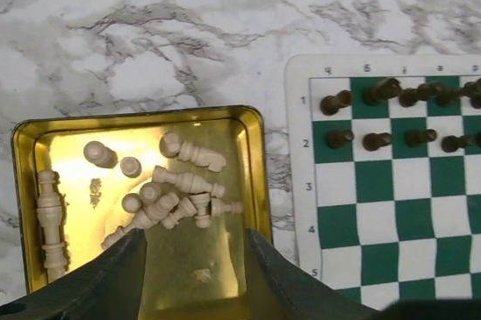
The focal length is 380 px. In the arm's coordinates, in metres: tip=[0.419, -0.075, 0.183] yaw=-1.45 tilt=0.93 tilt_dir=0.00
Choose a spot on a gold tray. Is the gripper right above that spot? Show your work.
Gold tray: pixel (194, 313)
Spot straight below the gripper: (170, 222)
Gap right in the image ≈ 0.021 m
Gap up in the image ≈ -0.074 m
Image right, in the arm's axes = (cos(yaw), sin(yaw)) = (cos(-1.45), sin(-1.45)) = (0.121, -0.993)
Image up, in the arm's axes = (-sin(yaw), cos(yaw)) = (0.993, 0.121)
Move = gap right × image right + gap up × image up = 0.021 × (0.121, -0.993) + (-0.074) × (0.993, 0.121) = (-0.071, -0.030) m
New position = tip + move = (0.419, -0.075) + (-0.071, -0.030) = (0.348, -0.105) m
Length of the move = √((-0.071)² + (-0.030)²) = 0.077 m
Lined up (within 0.02 m)? 0.077 ≥ 0.02, so no
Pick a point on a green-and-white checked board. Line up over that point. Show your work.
Green-and-white checked board: pixel (427, 223)
Spot straight below the gripper: (170, 222)
Gap right in the image ≈ 0.232 m
Gap up in the image ≈ -0.003 m
Image right, in the arm's axes = (cos(yaw), sin(yaw)) = (cos(-1.45), sin(-1.45)) = (0.121, -0.993)
Image up, in the arm's axes = (-sin(yaw), cos(yaw)) = (0.993, 0.121)
Move = gap right × image right + gap up × image up = 0.232 × (0.121, -0.993) + (-0.003) × (0.993, 0.121) = (0.025, -0.231) m
New position = tip + move = (0.419, -0.075) + (0.025, -0.231) = (0.444, -0.306) m
Length of the move = √(0.025² + (-0.231)²) = 0.232 m
Lined up already (within 0.02 m)? 0.232 ≥ 0.02, so no
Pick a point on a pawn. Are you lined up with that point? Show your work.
Pawn: pixel (375, 140)
Spot straight below the gripper: (170, 222)
Gap right in the image ≈ 0.172 m
Gap up in the image ≈ 0.068 m
Image right, in the arm's axes = (cos(yaw), sin(yaw)) = (cos(-1.45), sin(-1.45)) = (0.121, -0.993)
Image up, in the arm's axes = (-sin(yaw), cos(yaw)) = (0.993, 0.121)
Move = gap right × image right + gap up × image up = 0.172 × (0.121, -0.993) + 0.068 × (0.993, 0.121) = (0.088, -0.163) m
New position = tip + move = (0.419, -0.075) + (0.088, -0.163) = (0.507, -0.238) m
Length of the move = √(0.088² + (-0.163)²) = 0.185 m
Lined up (within 0.02 m)? 0.185 ≥ 0.02, so no
